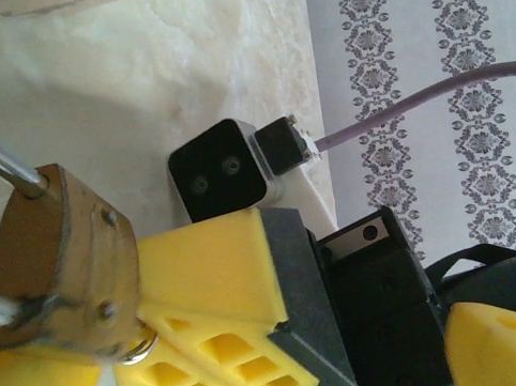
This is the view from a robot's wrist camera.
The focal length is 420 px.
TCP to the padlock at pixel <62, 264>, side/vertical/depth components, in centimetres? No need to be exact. Travel 3 centimeters left, 3 centimeters up and 2 centimeters back.
